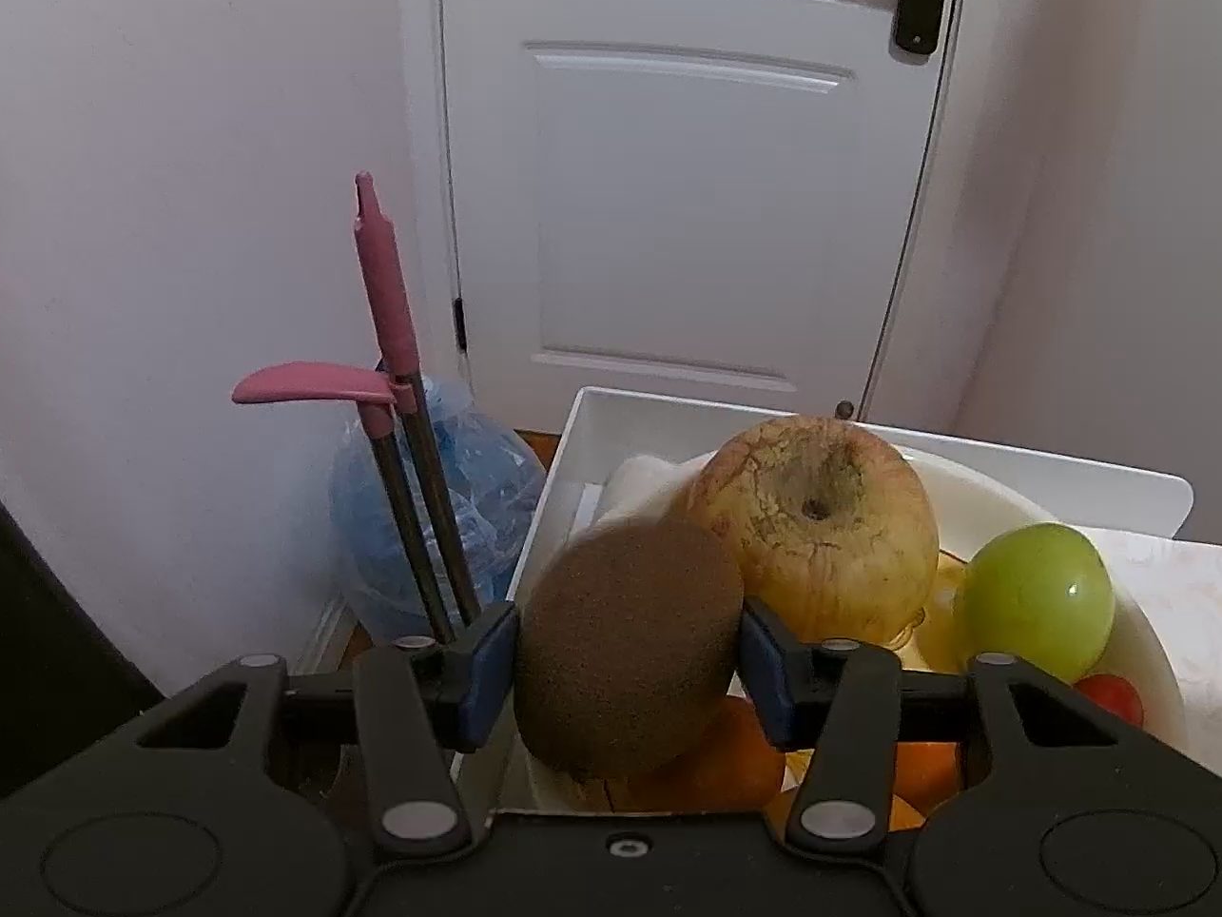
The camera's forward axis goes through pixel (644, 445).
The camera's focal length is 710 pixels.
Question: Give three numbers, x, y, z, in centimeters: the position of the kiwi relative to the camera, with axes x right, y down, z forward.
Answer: 0.0, 3.1, 13.2

